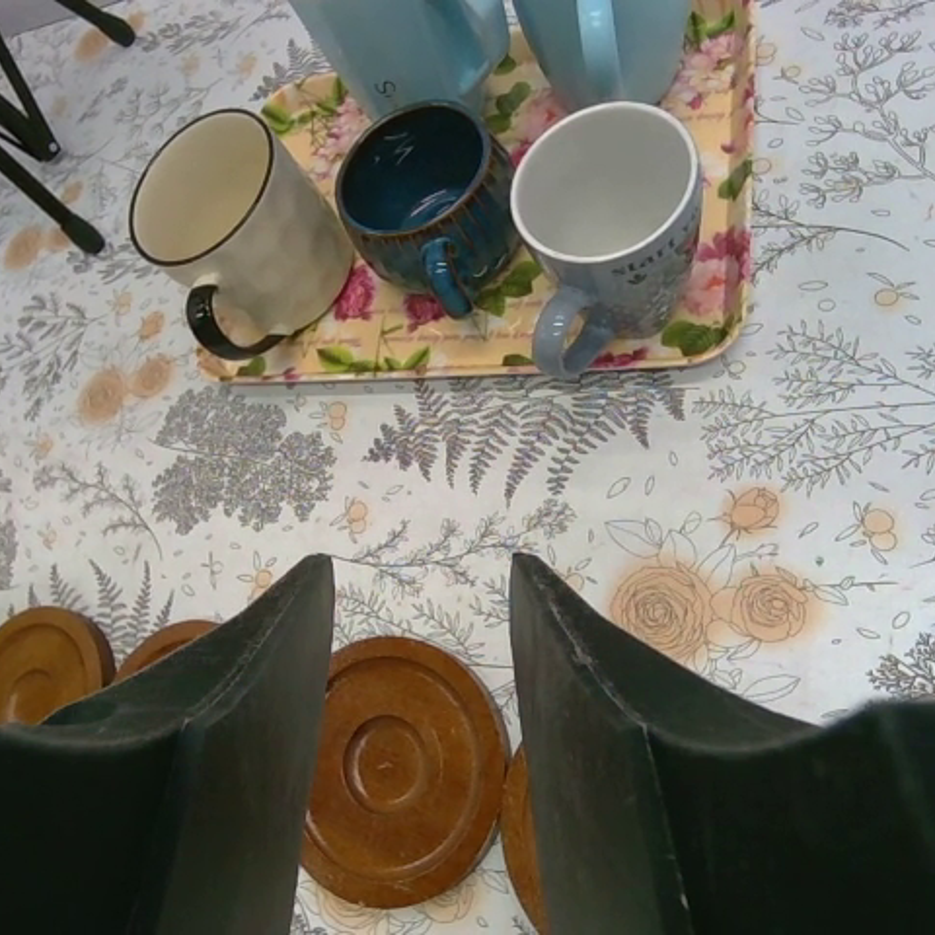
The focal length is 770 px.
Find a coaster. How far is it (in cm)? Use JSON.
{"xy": [402, 817], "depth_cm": 32.0}
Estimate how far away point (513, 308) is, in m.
0.382
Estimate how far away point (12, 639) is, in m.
0.436
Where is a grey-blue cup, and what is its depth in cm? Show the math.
Location: (606, 186)
Endpoints: (595, 107), (626, 336)
Size in the image = √((626 − 595)² + (336 − 107)²) = 231 px
Actual size ≈ 9.2 cm
Depth = focal length × actual size / size in the image = 770 × 9.2 / 231 = 30.7 cm
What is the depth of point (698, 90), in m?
0.381
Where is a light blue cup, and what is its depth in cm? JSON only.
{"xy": [402, 53], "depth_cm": 36.5}
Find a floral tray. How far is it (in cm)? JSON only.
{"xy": [380, 332], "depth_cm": 41.0}
